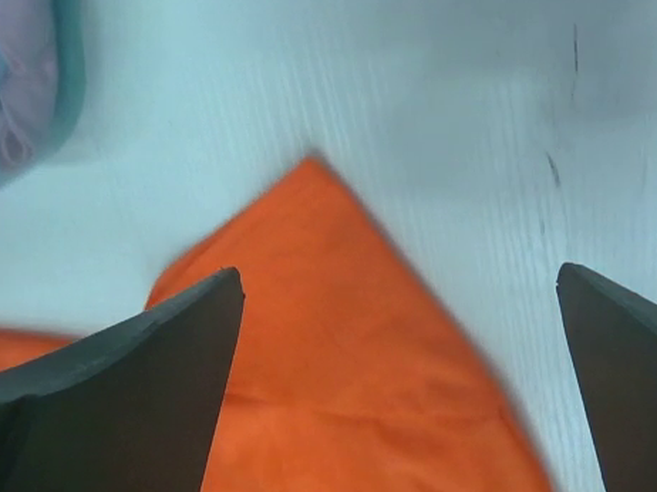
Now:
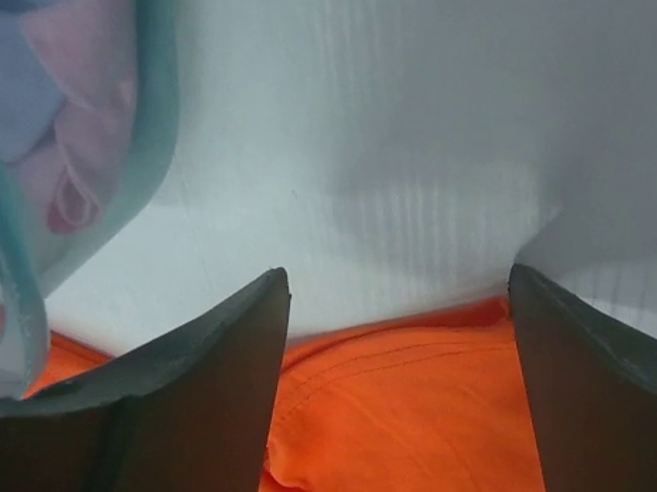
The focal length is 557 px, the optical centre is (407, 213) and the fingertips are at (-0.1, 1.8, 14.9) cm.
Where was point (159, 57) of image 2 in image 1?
[72, 46]
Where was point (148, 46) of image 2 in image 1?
[63, 35]
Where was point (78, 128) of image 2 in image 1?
[16, 92]
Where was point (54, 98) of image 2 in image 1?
out of view
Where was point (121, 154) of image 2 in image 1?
[48, 111]
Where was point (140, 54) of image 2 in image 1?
[58, 42]
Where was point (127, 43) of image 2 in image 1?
[48, 31]
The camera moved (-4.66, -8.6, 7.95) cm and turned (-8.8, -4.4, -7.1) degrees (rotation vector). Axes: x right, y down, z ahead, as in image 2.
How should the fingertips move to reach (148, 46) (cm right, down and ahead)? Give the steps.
Match in image 1: (63, 35)
Lens distortion: small
Without the rotation = (63, 35) rotated by (8.8, 4.4, 7.1) degrees = (129, -95)
Parallax in y = -95 − 46 = -141 px
Pixels from centre = -95 − 213 = -308 px
Depth = (focal length × move down − pixels from centre × move ahead) ÷ parallax = (557 × (-8.6) − (-308) × 7.95) ÷ (-141) = (-4790.2 − (-2448.6)) ÷ (-141) = -2341.6 ÷ (-141) = 16.6 cm
Right of the camera = (x − centre x) × depth ÷ focal length = (148 − 407) × 16.6 ÷ 557 = -7.7 cm
Down from the camera = (y − centre y) × depth ÷ focal length = (46 − 213) × 16.6 ÷ 557 = -5.0 cm
From the fingertips = (right, down, depth) − fingertips = (-7.7, -5.0, 16.6) − (-0.1, 1.8, 14.9) = (-7.6, -6.8, 1.7) cm
Between the fingers? no
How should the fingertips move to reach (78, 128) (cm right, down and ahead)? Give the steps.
Match in image 1: (16, 92)
Lens distortion: small
Without the rotation = (16, 92) rotated by (8.8, 4.4, 7.1) degrees = (81, -39)
Parallax in y = -39 − 128 = -167 px
Pixels from centre = -39 − 213 = -252 px
Depth = (focal length × move down − pixels from centre × move ahead) ÷ parallax = (557 × (-8.6) − (-252) × 7.95) ÷ (-167) = (-4790.2 − (-2003.4)) ÷ (-167) = -2786.8 ÷ (-167) = 16.7 cm
Right of the camera = (x − centre x) × depth ÷ focal length = (78 − 407) × 16.7 ÷ 557 = -9.9 cm
Down from the camera = (y − centre y) × depth ÷ focal length = (128 − 213) × 16.7 ÷ 557 = -2.5 cm
From the fingertips = (right, down, depth) − fingertips = (-9.9, -2.5, 16.7) − (-0.1, 1.8, 14.9) = (-9.8, -4.3, 1.8) cm
Between the fingers? no
